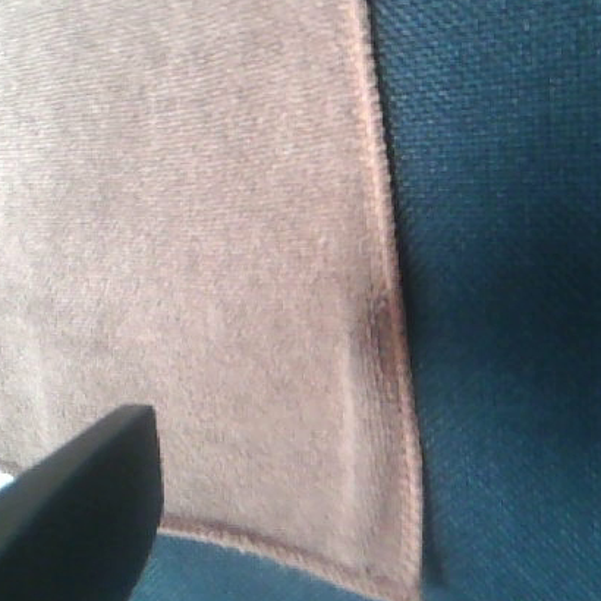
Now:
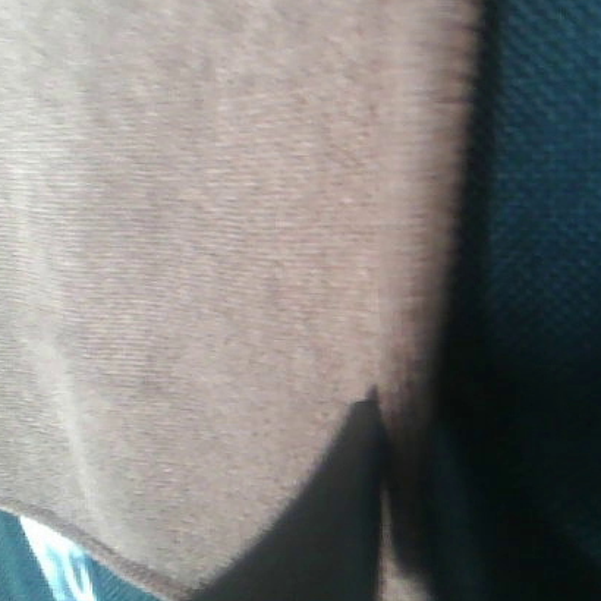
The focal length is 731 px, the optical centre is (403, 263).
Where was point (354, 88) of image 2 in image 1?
[242, 107]
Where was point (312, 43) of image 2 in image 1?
[214, 75]
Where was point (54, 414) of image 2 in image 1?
[20, 376]
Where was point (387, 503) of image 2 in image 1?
moved
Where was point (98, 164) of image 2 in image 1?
[61, 167]
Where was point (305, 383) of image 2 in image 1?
[215, 330]
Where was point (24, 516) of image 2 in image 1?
out of view
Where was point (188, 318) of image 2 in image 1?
[128, 285]
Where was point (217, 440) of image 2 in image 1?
[150, 384]
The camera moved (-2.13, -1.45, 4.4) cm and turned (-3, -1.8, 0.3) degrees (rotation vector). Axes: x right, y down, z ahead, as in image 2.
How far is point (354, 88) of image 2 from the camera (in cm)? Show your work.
In image 1: (242, 107)
Lens distortion: small
With the camera's turn undone = (242, 107) rotated by (3, 1.8, -0.3) degrees = (263, 68)
Disparity in x = 263 − 354 = -91 px
Pixels from centre = 263 − 403 = -140 px
Depth = (focal length × move right − pixels from centre × move ahead) / disparity = (731 × (-2.13) − (-140) × 4.4) / (-91) = (-1557.03 − (-616)) / (-91) = -941.03 / (-91) = 10.3 cm
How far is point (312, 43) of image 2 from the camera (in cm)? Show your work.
In image 1: (214, 75)
Lens distortion: small
With the camera's turn undone = (214, 75) rotated by (3, 1.8, -0.3) degrees = (235, 36)
Disparity in x = 235 − 312 = -77 px
Pixels from centre = 235 − 403 = -168 px
Depth = (focal length × move right − pixels from centre × move ahead) / disparity = (731 × (-2.13) − (-168) × 4.4) / (-77) = (-1557.03 − (-739.2)) / (-77) = -817.83 / (-77) = 10.6 cm
